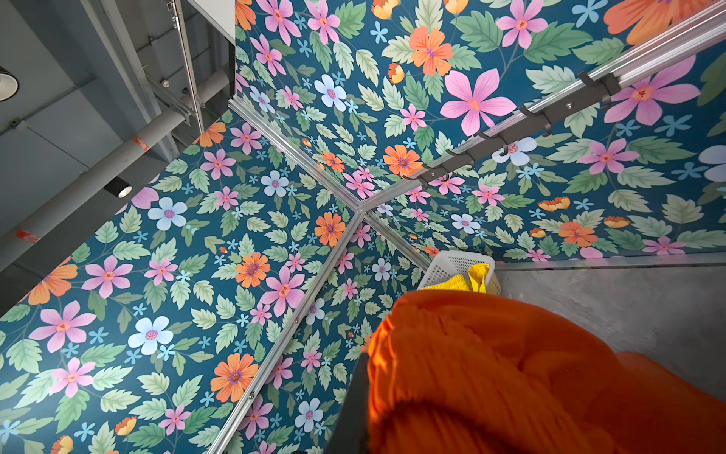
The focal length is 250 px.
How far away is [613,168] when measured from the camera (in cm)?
44.8

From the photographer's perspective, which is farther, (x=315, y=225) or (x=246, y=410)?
(x=315, y=225)

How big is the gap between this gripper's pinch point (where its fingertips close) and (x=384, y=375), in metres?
0.017

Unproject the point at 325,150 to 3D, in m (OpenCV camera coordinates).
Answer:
(-0.175, -0.209, 0.823)

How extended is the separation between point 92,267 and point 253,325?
410mm

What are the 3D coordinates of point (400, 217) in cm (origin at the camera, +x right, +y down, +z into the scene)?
(7.7, -0.5, 93.3)

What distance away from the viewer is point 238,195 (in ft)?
2.686

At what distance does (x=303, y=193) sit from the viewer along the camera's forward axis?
925mm

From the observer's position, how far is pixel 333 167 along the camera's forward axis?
2.893 feet

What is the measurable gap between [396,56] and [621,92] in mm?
351

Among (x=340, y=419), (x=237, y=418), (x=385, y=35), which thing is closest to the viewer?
(x=340, y=419)

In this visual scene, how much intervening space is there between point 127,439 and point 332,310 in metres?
0.564

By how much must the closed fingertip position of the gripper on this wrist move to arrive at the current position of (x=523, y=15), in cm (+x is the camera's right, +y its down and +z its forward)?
(19.6, -31.1, 25.1)

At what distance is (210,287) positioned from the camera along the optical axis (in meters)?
0.742

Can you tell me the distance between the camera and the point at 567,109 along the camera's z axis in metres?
0.375

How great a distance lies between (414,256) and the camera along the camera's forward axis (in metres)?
1.099

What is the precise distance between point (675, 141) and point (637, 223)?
18.4 centimetres

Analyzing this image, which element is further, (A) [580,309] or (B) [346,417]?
(A) [580,309]

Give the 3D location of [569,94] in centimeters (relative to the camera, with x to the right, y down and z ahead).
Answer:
(26.7, -16.5, 35.9)

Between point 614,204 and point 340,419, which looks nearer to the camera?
point 340,419

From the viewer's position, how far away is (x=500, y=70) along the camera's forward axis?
0.411 m

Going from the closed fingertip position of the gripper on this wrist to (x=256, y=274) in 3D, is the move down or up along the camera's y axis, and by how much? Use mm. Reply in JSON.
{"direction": "down", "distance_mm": 115}

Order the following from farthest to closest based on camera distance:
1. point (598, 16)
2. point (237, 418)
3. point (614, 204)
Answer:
point (237, 418), point (614, 204), point (598, 16)

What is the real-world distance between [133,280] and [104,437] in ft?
1.082

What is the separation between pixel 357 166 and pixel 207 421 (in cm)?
79.1

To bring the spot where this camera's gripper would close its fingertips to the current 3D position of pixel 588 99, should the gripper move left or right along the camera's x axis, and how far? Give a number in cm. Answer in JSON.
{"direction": "right", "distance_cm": 28.9}

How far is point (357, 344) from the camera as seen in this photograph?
36.86 inches
